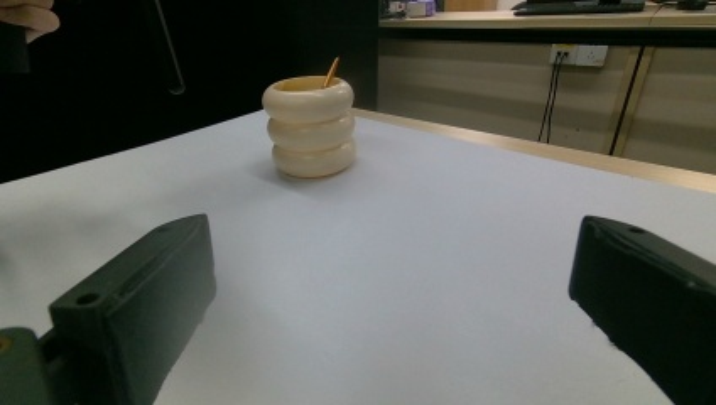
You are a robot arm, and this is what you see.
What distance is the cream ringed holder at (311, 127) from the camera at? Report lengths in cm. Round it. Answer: 39 cm
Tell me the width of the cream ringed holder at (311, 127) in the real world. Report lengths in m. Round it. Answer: 0.10 m
